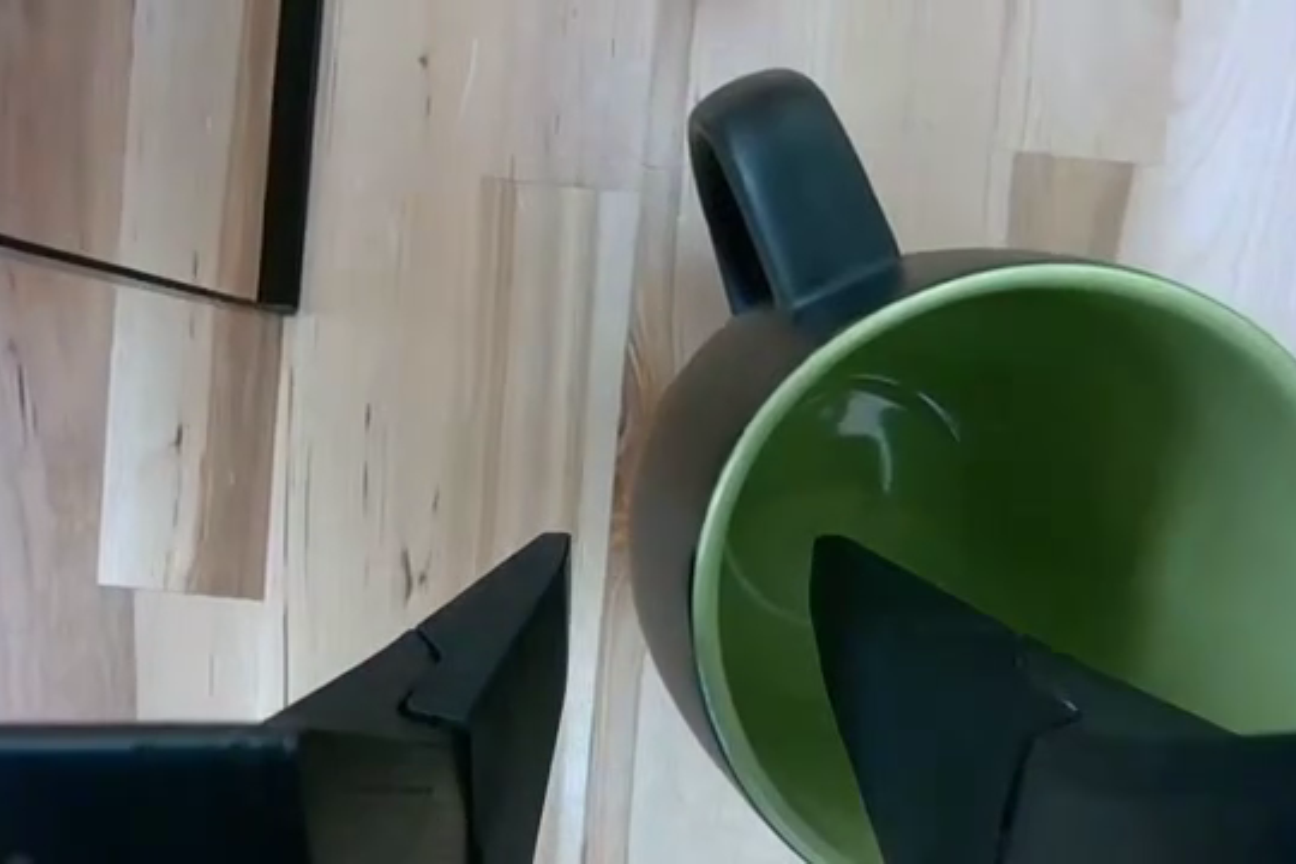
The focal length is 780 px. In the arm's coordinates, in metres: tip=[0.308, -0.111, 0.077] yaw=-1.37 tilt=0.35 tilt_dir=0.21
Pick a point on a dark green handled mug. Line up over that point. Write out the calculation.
Dark green handled mug: at (1004, 411)
Going straight down, the gripper lands at: (706, 574)
Error right in the image ≈ 0.062 m
Error up in the image ≈ 0.023 m
Image right, in the arm's axes = (cos(yaw), sin(yaw)) = (cos(-1.37), sin(-1.37)) = (0.199, -0.980)
Image up, in the arm's axes = (-sin(yaw), cos(yaw)) = (0.980, 0.199)
Move = error right × image right + error up × image up = 0.062 × (0.199, -0.980) + 0.023 × (0.980, 0.199) = (0.035, -0.056) m
New position = tip + move = (0.308, -0.111) + (0.035, -0.056) = (0.343, -0.167) m
Length of the move = √(0.035² + (-0.056)²) = 0.066 m
Lined up already (within 0.02 m)? 0.066 ≥ 0.02, so no
